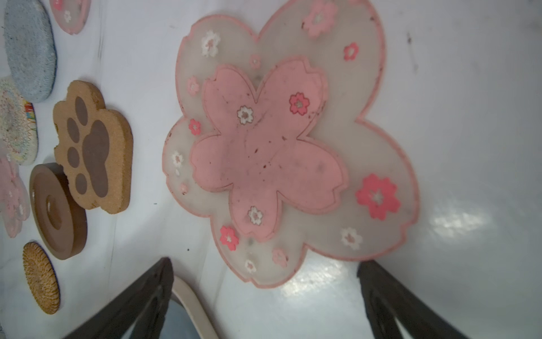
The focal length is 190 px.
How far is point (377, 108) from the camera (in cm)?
8.4
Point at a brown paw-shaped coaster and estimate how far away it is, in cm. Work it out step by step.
Pixel: (93, 151)
Opposite edges: (91, 84), (95, 207)
Size in the image = sqrt((95 - 91)^2 + (207 - 84)^2) = 123 px
Physical size: about 11.1 cm
Depth = focal length * physical size / size in the image = 190 * 11.1 / 123 = 17.1 cm
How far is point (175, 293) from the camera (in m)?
0.139
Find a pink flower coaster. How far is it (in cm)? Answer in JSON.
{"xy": [277, 161], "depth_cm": 10.7}
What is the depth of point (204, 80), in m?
0.119
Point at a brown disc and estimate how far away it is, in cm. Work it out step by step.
Pixel: (59, 215)
Opposite edges: (42, 164), (73, 255)
Size in the image = sqrt((73 - 42)^2 + (255 - 164)^2) = 96 px
Physical size: about 10.4 cm
Depth = focal length * physical size / size in the image = 190 * 10.4 / 96 = 20.6 cm
